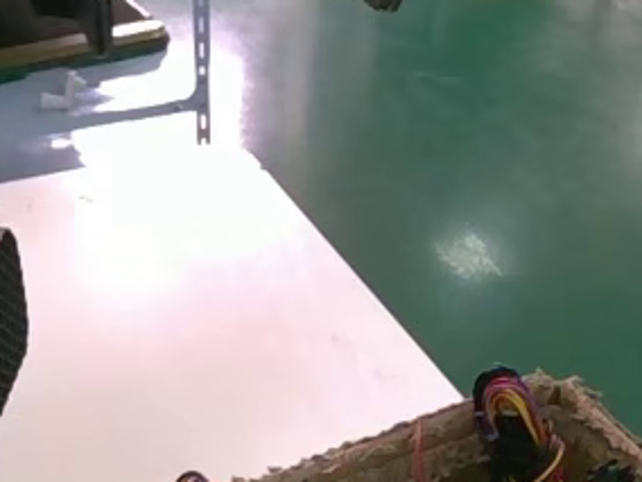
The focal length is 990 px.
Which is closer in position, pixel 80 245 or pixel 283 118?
pixel 80 245

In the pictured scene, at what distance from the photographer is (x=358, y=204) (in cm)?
218.4

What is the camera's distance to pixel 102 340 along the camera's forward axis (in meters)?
0.895

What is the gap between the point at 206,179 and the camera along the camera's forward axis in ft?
3.641

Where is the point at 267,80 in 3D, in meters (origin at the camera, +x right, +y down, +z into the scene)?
(-0.147, -0.435, 2.645)

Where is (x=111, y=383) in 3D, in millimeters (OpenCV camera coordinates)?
(-182, 123, 855)

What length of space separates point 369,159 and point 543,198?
1.344 ft

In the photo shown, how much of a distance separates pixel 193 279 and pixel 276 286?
0.083m

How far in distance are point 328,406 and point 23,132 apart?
3.503 ft

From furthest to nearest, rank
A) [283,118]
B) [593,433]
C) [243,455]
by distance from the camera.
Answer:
[283,118]
[243,455]
[593,433]

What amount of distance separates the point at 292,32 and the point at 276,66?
23.8 cm

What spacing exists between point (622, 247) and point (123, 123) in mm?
1074

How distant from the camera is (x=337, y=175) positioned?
89.84 inches

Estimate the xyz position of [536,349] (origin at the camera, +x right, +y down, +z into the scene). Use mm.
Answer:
(393, 197, 1836)

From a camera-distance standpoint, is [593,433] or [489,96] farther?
[489,96]

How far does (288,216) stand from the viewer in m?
1.068

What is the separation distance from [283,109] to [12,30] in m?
0.872

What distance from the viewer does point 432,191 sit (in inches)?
88.48

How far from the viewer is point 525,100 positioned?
2620mm

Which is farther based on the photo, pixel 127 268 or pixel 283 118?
pixel 283 118

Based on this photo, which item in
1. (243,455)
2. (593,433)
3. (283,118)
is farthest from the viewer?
(283,118)

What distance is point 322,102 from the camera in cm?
254.9

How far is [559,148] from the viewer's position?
7.962 ft
